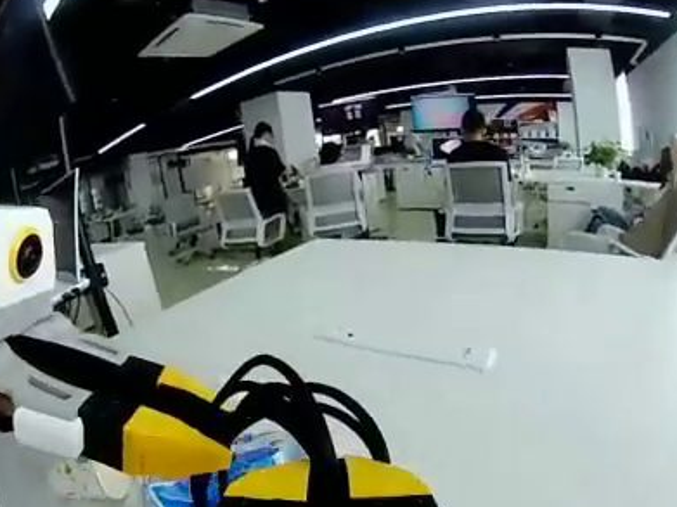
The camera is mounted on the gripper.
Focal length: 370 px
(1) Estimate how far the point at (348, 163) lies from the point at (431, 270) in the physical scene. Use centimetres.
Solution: Close to 269.6 centimetres.
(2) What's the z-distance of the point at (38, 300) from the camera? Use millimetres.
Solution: Estimated at 143 millimetres.
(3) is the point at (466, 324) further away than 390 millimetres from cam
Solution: yes
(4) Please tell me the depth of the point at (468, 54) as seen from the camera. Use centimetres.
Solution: About 504.2 centimetres.
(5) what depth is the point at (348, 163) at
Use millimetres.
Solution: It's roughly 3403 millimetres from the lens.
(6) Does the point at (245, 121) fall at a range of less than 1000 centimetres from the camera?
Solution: yes
